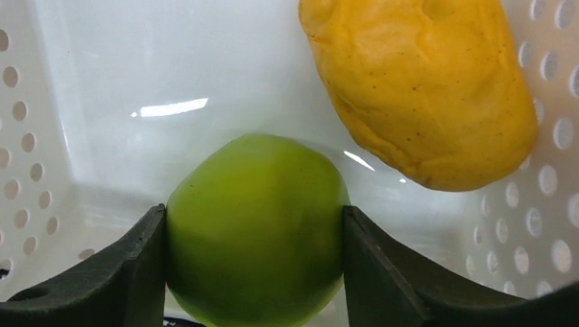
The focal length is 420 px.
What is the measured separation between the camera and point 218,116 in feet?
0.60

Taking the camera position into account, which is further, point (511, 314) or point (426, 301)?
point (426, 301)

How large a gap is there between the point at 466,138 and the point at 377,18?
4.0 cm

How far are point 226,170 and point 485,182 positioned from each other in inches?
3.09

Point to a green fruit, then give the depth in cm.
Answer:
(257, 193), 12.8 cm

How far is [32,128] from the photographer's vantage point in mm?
176

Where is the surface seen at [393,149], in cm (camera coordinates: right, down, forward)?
(3.0, -0.4, 12.4)

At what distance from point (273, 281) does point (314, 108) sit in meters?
0.08

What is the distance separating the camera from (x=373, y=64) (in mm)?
110

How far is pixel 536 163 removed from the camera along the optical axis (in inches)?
5.17

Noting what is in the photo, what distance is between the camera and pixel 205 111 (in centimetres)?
18.4

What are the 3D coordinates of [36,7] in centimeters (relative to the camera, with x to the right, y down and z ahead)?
(-10.8, -6.7, 16.8)

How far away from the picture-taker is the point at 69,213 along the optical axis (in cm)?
20.7

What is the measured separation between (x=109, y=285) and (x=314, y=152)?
8.9 cm

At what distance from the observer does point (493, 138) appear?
4.47 inches

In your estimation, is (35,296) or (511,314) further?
(35,296)

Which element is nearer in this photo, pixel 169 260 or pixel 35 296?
pixel 35 296

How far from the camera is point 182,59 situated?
0.17 metres
